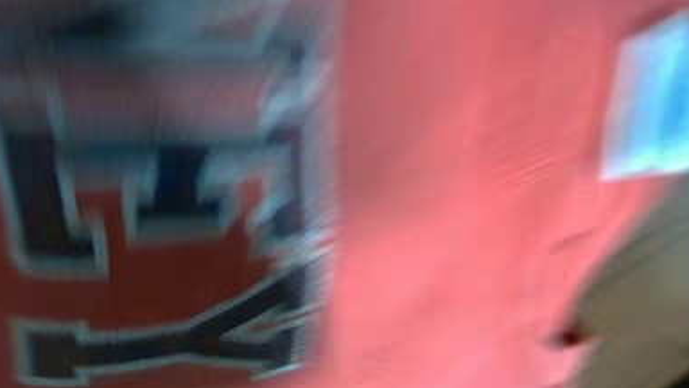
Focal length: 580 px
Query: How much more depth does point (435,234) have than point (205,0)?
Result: About 0.056 meters.
